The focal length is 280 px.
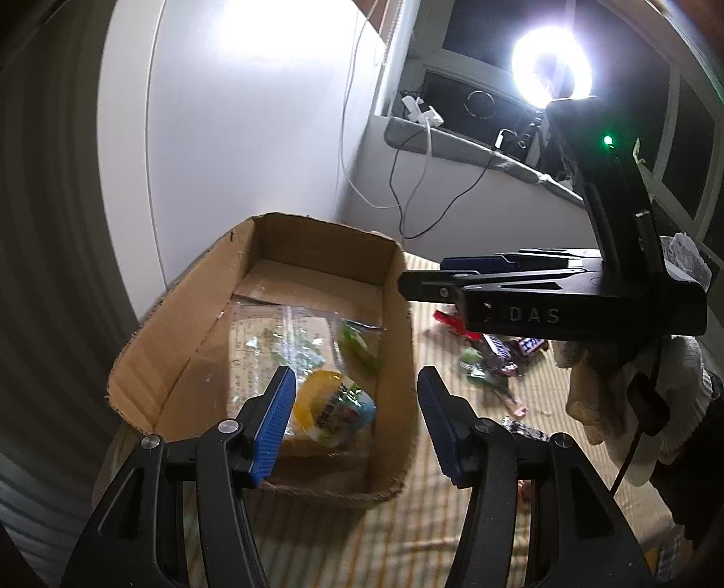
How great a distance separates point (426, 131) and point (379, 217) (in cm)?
26.3

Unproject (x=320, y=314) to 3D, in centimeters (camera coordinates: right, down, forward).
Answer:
(-2.8, 1.0, 21.3)

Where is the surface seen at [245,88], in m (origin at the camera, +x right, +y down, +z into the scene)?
(-0.094, -0.182, 0.172)

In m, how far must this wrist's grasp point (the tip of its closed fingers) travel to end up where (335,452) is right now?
0.06

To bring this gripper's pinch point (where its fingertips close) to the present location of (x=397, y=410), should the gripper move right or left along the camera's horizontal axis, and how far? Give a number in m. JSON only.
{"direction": "right", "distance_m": 0.026}

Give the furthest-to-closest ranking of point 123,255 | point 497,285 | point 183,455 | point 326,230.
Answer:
point 326,230
point 123,255
point 497,285
point 183,455

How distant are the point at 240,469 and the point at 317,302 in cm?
22.2

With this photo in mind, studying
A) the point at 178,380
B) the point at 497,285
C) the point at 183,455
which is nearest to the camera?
the point at 183,455

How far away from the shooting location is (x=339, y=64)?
0.31 meters

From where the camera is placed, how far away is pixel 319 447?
137 millimetres

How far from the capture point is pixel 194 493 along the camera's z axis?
12.0 centimetres

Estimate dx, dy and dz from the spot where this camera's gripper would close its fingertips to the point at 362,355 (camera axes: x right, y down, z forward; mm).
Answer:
(6, 11, 102)

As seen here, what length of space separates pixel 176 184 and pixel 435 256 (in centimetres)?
69.6

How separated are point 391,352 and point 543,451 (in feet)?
0.52

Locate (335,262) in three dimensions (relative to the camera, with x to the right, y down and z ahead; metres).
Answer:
(-0.023, -0.045, 0.315)

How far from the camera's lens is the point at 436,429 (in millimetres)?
84

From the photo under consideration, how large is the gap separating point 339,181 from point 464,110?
3.401 ft

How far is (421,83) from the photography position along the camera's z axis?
102.6 cm

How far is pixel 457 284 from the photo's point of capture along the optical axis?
11.9 cm

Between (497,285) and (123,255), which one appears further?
(123,255)

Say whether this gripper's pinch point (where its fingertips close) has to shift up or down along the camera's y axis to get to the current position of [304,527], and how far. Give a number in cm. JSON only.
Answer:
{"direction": "down", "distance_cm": 10.1}

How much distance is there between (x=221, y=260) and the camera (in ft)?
0.76

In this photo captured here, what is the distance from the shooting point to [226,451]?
6.4 cm

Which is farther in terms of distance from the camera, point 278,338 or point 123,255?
point 278,338

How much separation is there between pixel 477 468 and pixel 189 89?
0.24 meters

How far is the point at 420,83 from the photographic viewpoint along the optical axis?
102.6cm

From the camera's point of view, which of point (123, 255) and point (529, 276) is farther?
point (123, 255)
